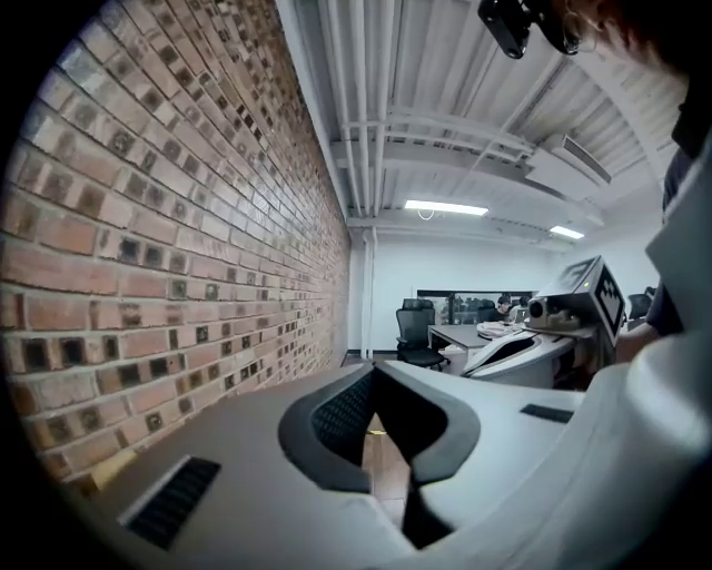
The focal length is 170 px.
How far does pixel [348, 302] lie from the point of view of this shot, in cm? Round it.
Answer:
around 311 centimeters
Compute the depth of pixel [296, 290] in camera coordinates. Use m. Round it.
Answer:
around 0.95 meters
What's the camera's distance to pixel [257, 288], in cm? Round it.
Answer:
around 59 centimeters
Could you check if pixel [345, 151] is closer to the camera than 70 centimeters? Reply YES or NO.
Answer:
NO
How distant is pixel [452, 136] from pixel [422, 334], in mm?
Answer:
around 2255 millimeters
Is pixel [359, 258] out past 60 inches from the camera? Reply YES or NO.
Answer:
YES
